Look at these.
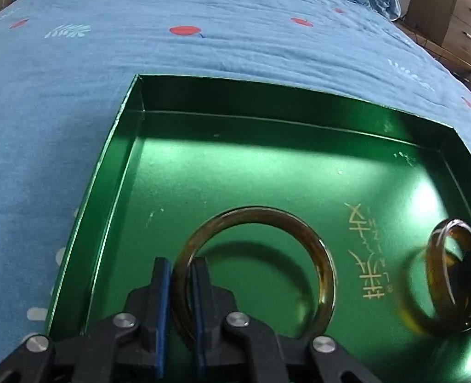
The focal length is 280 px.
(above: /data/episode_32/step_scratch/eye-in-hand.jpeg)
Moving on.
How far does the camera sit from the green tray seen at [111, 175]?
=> Around 5.5 inches
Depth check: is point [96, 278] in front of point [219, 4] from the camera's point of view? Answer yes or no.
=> Yes
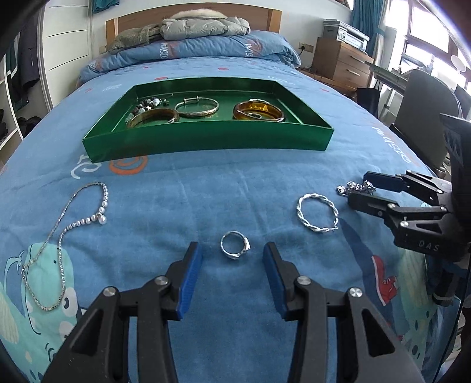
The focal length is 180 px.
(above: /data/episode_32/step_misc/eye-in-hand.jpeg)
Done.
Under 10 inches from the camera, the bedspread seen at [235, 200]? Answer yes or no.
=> Yes
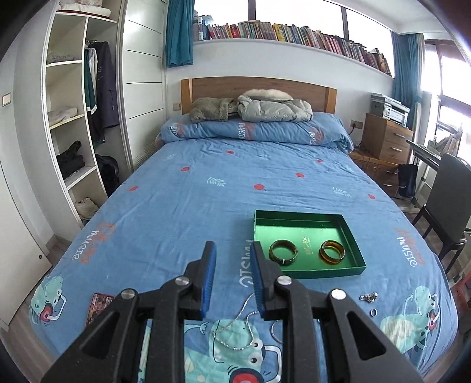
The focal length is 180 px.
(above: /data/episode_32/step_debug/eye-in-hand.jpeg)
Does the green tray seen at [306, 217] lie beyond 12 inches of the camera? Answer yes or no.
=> Yes
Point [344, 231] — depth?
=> Around 19.1 inches
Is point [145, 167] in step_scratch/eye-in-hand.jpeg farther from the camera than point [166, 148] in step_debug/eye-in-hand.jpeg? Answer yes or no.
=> No
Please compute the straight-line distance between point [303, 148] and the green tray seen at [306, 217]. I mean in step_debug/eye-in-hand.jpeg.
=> Around 32.0 inches
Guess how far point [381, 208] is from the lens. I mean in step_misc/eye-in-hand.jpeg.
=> Around 4.6 inches
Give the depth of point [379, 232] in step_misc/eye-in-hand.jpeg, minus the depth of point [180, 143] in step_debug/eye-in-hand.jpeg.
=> -44.0 inches
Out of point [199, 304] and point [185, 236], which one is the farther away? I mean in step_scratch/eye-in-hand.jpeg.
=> Point [185, 236]
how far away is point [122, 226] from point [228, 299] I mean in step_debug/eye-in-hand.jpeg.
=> Around 16.7 inches
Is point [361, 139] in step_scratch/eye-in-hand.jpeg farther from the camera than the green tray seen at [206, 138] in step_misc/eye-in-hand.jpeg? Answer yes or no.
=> Yes
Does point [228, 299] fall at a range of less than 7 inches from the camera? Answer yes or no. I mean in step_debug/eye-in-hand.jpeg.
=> No
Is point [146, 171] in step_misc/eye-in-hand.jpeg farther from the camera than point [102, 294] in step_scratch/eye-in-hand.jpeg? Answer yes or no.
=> Yes
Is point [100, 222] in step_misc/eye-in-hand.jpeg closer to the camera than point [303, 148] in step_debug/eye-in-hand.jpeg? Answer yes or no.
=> Yes
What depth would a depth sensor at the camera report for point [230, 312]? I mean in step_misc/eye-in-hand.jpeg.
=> Around 3.8 inches
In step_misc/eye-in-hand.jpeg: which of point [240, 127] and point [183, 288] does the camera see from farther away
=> Point [240, 127]
